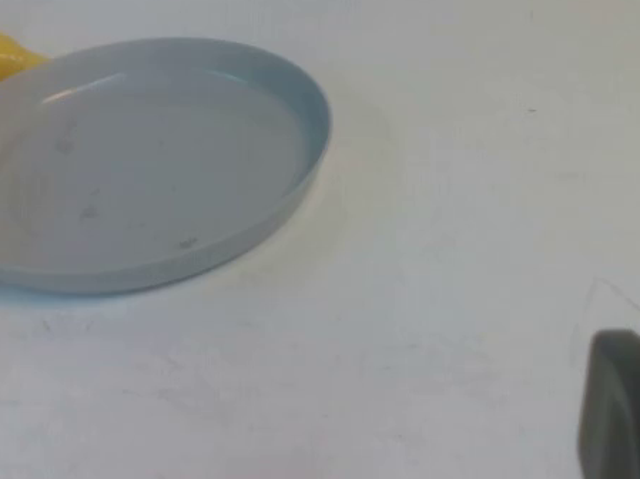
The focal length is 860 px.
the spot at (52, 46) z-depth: 53.4 cm.
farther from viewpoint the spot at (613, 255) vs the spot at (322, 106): The spot at (322, 106).
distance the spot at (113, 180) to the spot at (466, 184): 16.6 cm.
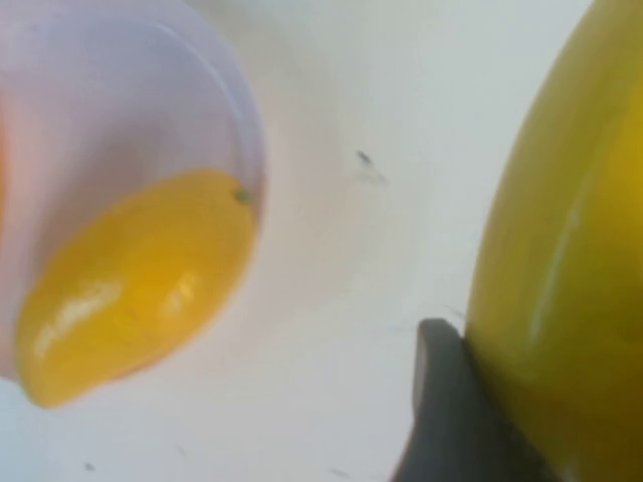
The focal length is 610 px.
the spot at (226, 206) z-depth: 24.8 cm.
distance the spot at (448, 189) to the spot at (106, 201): 16.0 cm.
